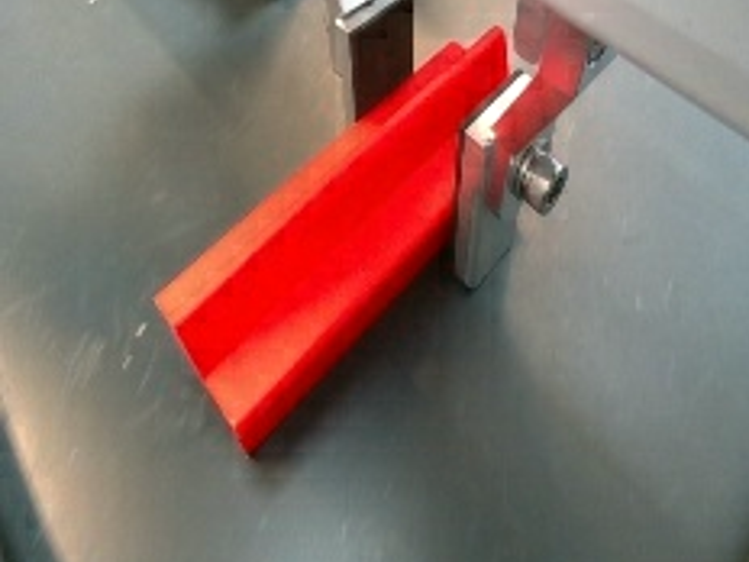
Question: If the red board near (282, 295) were set centered on the small screw near (537, 179), would some of the small screw near (537, 179) still show around it when seen from above?
Answer: no

Question: Placing ten identical items end to end, which would make the shorter row: ten of the small screw near (537, 179) or the red board near (282, 295)?
Answer: the small screw

Question: From which side should air be blown at the small screw near (537, 179) to move it toward the photo's middle, right or left?
Answer: right

